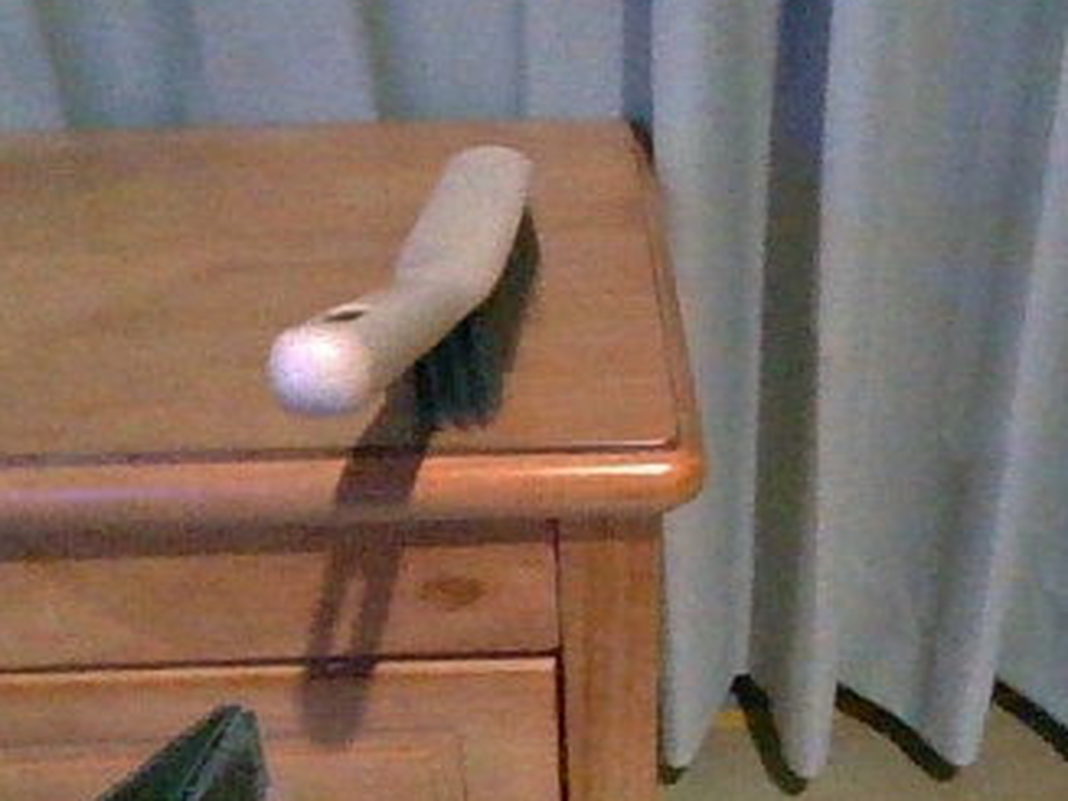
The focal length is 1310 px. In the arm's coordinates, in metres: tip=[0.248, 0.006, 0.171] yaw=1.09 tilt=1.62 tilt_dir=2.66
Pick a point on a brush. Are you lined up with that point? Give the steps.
Brush: pixel (426, 322)
Where the gripper would land if lowered straight down: below the image
Gap right in the image ≈ -0.091 m
Gap up in the image ≈ 0.312 m
Image right, in the arm's axes = (cos(yaw), sin(yaw)) = (cos(1.09), sin(1.09)) = (0.462, 0.887)
Image up, in the arm's axes = (-sin(yaw), cos(yaw)) = (-0.887, 0.462)
Move = gap right · image right + gap up · image up = -0.091 · (0.462, 0.887) + 0.312 · (-0.887, 0.462) = (-0.319, 0.063) m
Target = tip + move = (0.248, 0.006) + (-0.319, 0.063) = (-0.071, 0.069) m
Length of the move = √((-0.319)² + 0.063²) = 0.325 m
Lined up (within 0.02 m)? 0.325 ≥ 0.02, so no
